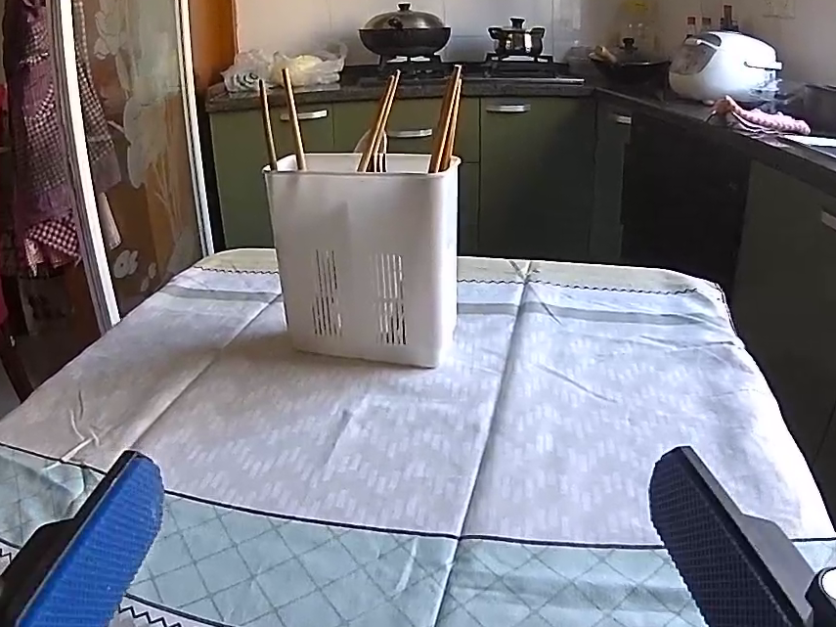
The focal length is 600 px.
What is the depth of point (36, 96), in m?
1.12
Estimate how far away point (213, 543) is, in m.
0.31
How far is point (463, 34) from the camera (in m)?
2.27
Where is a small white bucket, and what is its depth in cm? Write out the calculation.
Position in the image: (368, 246)
Edge pixels: (277, 258), (455, 260)
Apparent span = √((455 - 277)² + (260 - 258)²) = 178 px
Physical span ≈ 14.1 cm
Distance = focal length × physical span / apparent span = 600 × 14.1 / 178 = 47.5 cm
